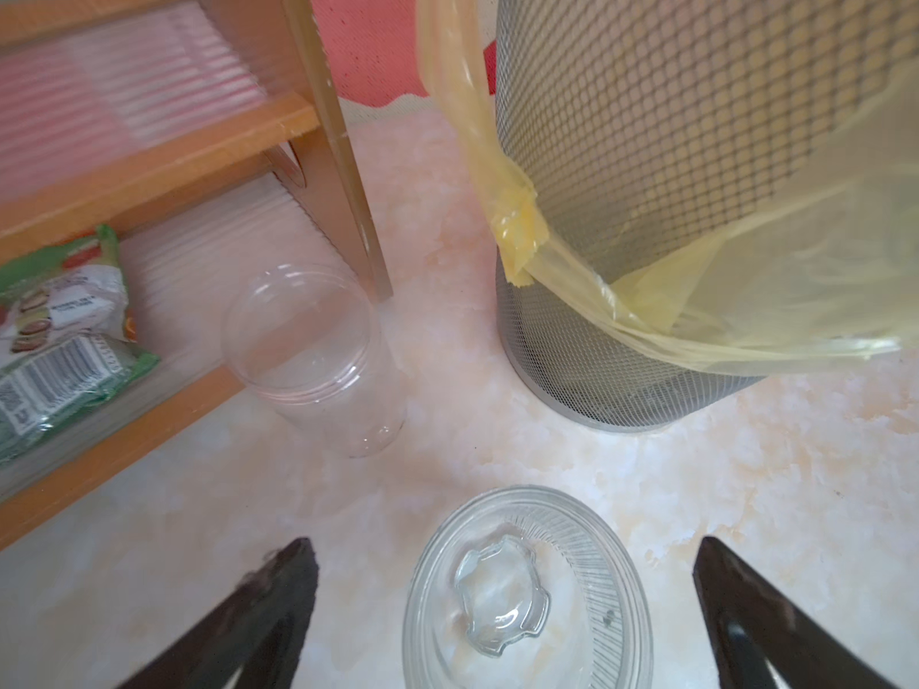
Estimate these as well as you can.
lateral delta fingertips to the yellow bag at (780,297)
(in millimetres) No need to be exact. Use a full sentence.
=> Centering the tool tip on the yellow bag calls for a sideways translation of 60 mm to the right.
Should the TCP slide left or right to align with the green packet? Use a full sentence.
=> The green packet is positioned to the gripper's left.
How far from the camera would you say the green packet is, in millimetres? No need to be exact. Use a full sentence.
=> Along the camera's viewing axis, the green packet is 222 mm out.
